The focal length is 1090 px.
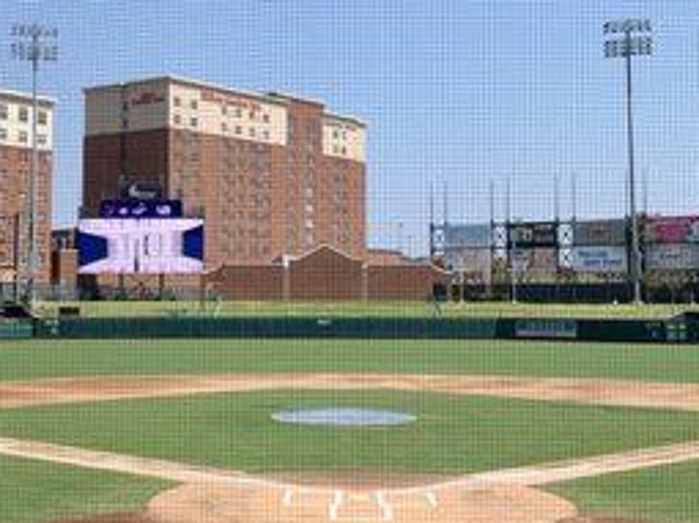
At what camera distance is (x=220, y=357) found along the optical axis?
58.3 meters

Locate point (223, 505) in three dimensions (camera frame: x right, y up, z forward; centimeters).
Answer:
(-235, -454, 2004)

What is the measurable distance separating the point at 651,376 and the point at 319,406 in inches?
732

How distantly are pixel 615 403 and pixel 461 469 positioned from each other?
49.2 ft

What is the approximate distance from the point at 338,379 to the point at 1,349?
26.2 metres

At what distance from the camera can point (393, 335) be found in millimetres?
71986

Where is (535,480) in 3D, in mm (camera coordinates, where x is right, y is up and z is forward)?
(3914, -4645, 23211)

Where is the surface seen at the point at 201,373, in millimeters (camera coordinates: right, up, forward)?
(-6634, -5043, 48423)

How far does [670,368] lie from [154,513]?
38040mm

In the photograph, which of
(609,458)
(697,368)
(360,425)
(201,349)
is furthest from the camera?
(201,349)

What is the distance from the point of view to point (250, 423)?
31870mm

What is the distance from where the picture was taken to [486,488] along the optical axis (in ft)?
72.9

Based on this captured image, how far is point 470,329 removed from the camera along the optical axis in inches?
2892

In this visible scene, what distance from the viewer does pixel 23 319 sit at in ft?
237

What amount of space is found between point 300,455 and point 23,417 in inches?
431

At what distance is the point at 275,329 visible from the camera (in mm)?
72953

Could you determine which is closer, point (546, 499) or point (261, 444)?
point (546, 499)

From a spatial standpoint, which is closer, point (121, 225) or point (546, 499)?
point (546, 499)

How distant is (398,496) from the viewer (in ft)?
69.4

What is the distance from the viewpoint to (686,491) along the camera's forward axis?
71.9 feet

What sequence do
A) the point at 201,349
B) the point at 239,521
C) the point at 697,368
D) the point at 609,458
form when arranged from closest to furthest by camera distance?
the point at 239,521
the point at 609,458
the point at 697,368
the point at 201,349

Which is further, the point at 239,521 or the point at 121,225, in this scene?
the point at 121,225

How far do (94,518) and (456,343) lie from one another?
5346 cm
